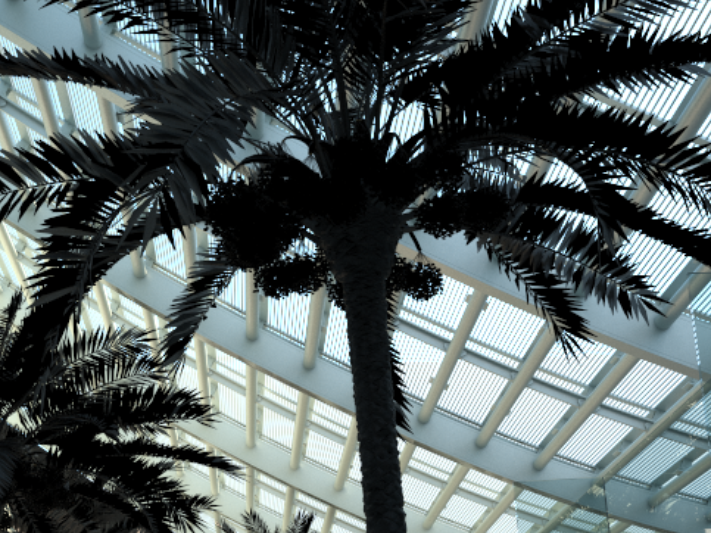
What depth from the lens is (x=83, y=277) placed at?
21.9ft

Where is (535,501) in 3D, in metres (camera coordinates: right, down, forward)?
(0.96, 1.24, 6.81)

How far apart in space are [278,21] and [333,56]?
2.10 ft

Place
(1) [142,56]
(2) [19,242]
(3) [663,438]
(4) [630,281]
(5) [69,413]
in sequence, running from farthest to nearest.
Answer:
(2) [19,242] → (1) [142,56] → (5) [69,413] → (4) [630,281] → (3) [663,438]

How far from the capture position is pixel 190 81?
6.43 metres

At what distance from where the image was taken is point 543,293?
372 inches

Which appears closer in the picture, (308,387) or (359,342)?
(359,342)

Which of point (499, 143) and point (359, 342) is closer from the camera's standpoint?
point (359, 342)

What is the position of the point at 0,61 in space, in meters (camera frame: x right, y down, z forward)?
(-1.96, -1.09, 7.77)

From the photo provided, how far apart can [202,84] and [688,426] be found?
9.21 feet

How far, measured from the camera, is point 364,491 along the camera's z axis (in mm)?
7378

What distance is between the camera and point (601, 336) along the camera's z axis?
13.9m

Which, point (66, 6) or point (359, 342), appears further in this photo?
point (66, 6)

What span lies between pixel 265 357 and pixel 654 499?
14065 millimetres

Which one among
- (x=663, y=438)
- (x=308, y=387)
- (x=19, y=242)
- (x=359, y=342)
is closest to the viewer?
(x=663, y=438)

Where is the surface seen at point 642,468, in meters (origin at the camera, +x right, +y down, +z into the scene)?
(1.42, 0.97, 6.23)

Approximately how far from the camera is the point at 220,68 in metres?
6.68

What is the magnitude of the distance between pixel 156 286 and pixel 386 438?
42.9 feet

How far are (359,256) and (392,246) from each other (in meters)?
0.23

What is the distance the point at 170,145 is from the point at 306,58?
1.65m

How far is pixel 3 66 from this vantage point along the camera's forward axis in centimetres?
784

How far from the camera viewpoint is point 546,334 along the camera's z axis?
15174 millimetres

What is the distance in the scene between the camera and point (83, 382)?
41.4 ft
